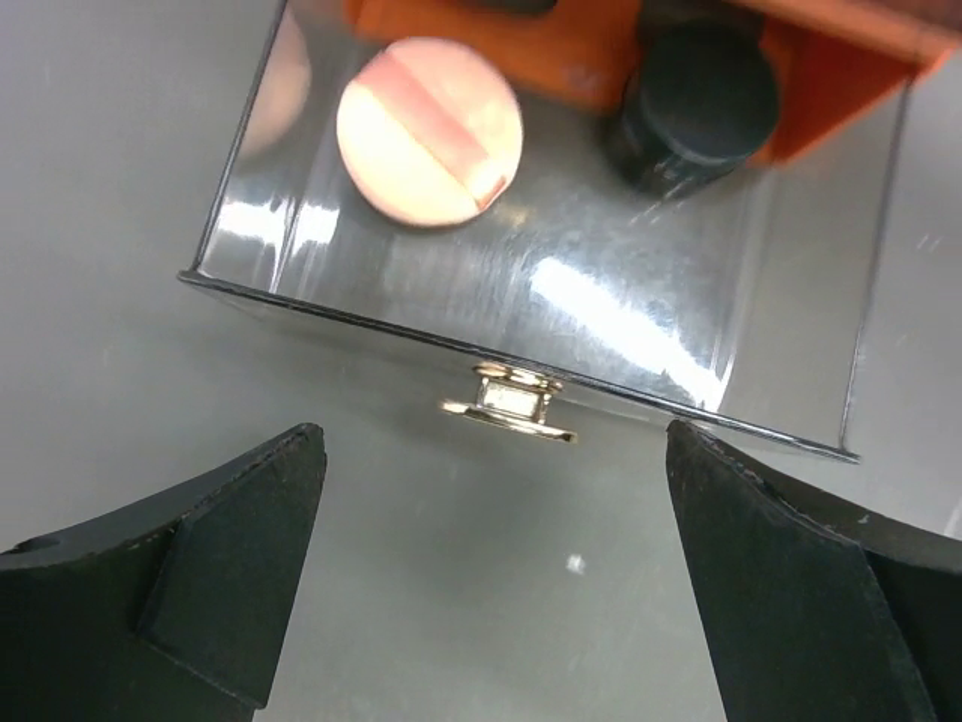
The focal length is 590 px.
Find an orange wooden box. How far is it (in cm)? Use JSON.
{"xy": [844, 53], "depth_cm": 18.2}
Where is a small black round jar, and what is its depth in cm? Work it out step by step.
Position in the image: (699, 106)
Edges: (634, 77), (757, 149)
Apparent size = sqrt((757 - 634)^2 + (149 - 77)^2) = 143 px
True size ≈ 4.3 cm
Depth = focal length * true size / apparent size = 590 * 4.3 / 143 = 17.7 cm
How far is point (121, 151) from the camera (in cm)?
19.4
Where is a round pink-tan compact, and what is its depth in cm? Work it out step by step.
Position in the image: (429, 116)
Edges: (365, 67), (495, 198)
Apparent size = sqrt((495 - 365)^2 + (198 - 67)^2) = 185 px
True size ≈ 5.5 cm
Depth = focal length * true size / apparent size = 590 * 5.5 / 185 = 17.5 cm
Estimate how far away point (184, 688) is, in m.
0.085
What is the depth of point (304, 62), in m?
0.203
